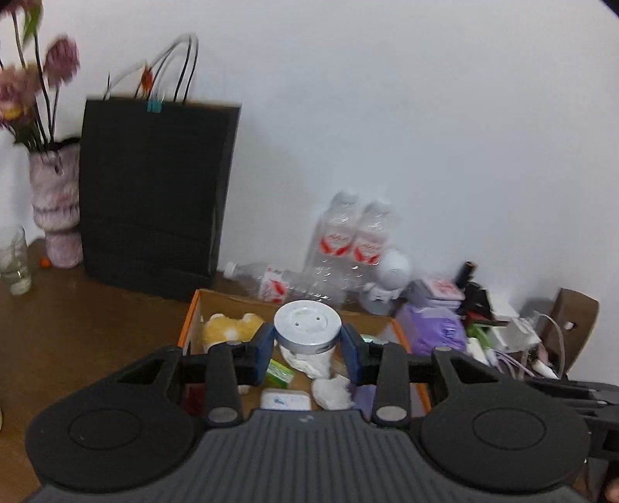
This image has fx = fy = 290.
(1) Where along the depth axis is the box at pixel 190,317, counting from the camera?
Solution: about 35.7 centimeters
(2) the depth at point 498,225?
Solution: about 58.5 centimeters
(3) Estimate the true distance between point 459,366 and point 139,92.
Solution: about 47.4 centimeters
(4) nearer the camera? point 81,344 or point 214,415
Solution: point 214,415
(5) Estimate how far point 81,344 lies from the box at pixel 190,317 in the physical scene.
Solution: about 19.6 centimeters
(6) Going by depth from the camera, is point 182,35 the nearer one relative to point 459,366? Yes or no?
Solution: no
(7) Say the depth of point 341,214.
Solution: about 50.1 centimeters
